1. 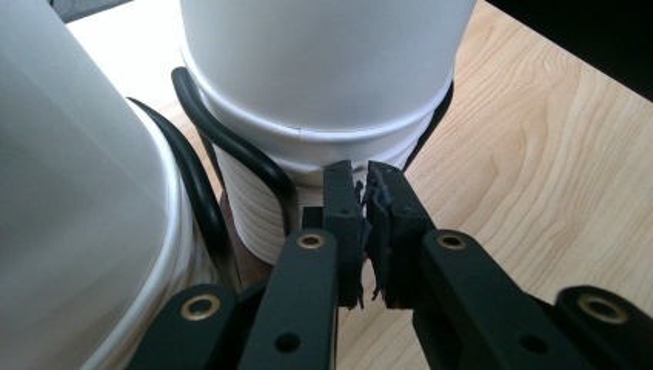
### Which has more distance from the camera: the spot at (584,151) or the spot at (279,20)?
spot at (584,151)

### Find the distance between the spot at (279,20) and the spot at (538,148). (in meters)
0.289

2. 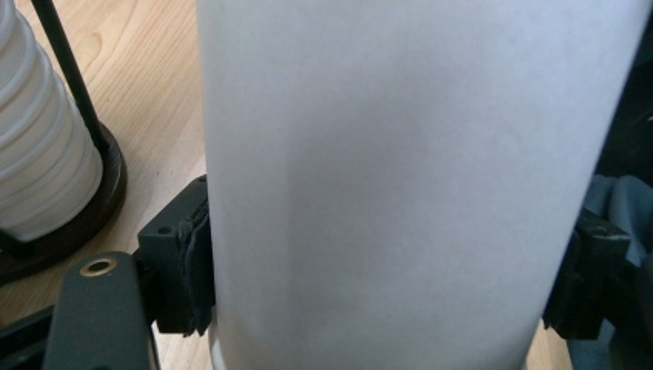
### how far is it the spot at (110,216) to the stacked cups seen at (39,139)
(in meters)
0.058

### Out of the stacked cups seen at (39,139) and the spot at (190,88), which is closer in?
stacked cups seen at (39,139)

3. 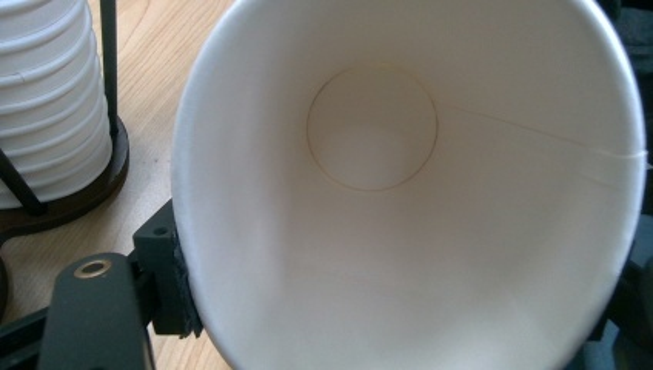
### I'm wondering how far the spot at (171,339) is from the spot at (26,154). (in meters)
0.113

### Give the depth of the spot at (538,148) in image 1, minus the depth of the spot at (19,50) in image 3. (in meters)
0.172

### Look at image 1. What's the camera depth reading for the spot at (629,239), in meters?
0.252

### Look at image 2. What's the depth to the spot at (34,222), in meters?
0.149

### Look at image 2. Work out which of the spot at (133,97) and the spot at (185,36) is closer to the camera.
spot at (133,97)

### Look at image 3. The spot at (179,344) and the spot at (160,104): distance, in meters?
0.174

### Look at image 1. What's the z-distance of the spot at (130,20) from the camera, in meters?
0.313

